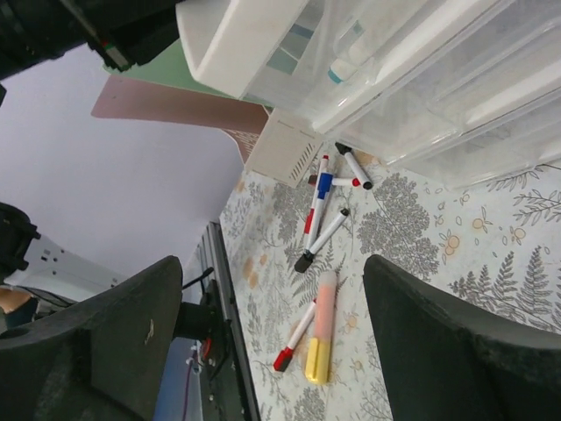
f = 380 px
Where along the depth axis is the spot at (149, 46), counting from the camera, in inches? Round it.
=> 11
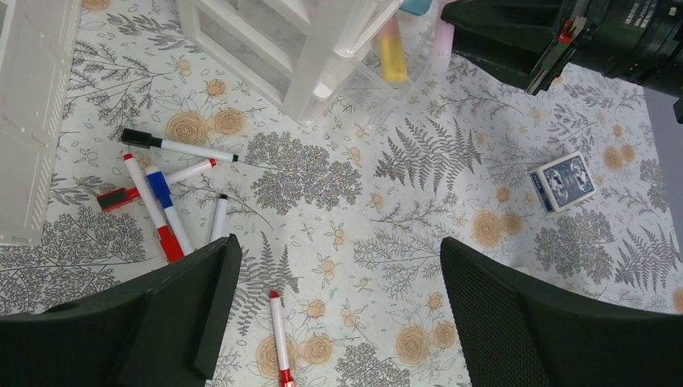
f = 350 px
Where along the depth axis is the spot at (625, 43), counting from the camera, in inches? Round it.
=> 9
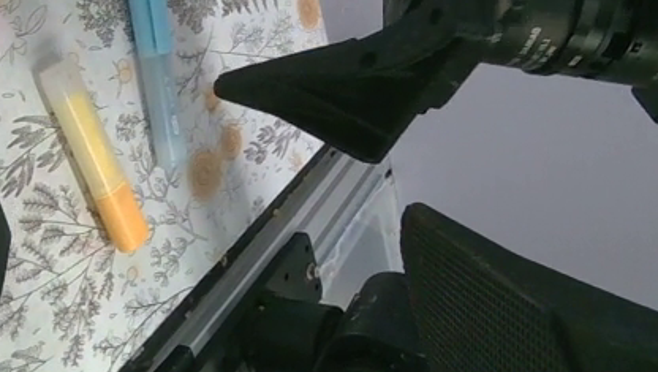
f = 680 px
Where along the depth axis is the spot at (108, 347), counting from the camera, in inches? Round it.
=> 16
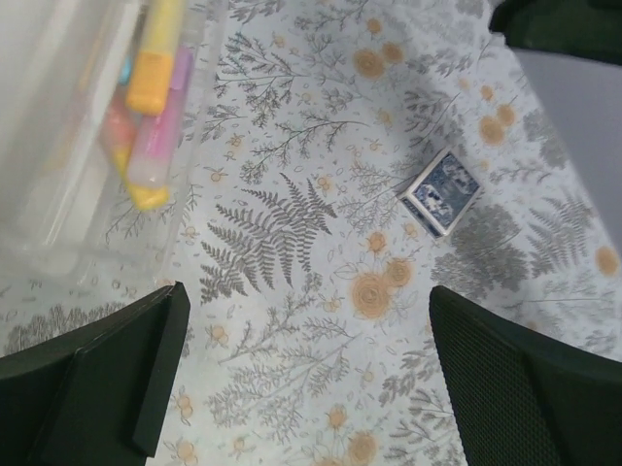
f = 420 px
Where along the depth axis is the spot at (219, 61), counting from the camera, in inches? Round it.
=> 16
